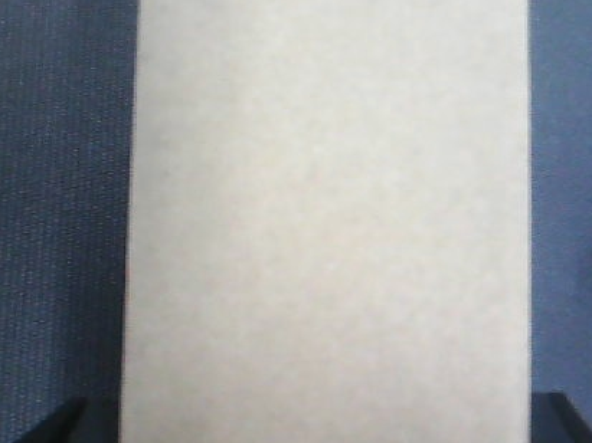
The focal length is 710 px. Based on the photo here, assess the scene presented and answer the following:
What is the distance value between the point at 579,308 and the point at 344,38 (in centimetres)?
23.5

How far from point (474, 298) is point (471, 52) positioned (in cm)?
3.0

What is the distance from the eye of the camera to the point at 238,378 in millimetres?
79

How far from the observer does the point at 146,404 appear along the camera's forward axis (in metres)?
0.080

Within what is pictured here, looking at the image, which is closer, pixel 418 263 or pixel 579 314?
pixel 418 263

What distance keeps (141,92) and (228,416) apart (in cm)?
4.0

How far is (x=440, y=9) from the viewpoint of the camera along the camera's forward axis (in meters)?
0.087

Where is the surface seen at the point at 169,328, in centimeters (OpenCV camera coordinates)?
(-1.4, 1.2, 8.1)

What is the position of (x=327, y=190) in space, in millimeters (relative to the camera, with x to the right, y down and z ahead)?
(4, -4, 82)

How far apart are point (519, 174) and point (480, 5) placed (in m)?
0.022

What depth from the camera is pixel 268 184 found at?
3.25 inches

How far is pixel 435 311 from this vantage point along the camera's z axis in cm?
8.0

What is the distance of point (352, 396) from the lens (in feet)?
0.256

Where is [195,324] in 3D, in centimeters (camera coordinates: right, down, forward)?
(-1.1, 1.2, 8.1)

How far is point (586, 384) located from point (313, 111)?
23.9cm

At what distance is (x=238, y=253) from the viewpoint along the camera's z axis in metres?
0.082

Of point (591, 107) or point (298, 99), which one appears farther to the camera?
point (591, 107)

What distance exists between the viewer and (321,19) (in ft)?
0.282

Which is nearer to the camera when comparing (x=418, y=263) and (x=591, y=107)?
(x=418, y=263)

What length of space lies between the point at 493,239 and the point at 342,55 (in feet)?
0.093

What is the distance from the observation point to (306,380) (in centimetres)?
7.8
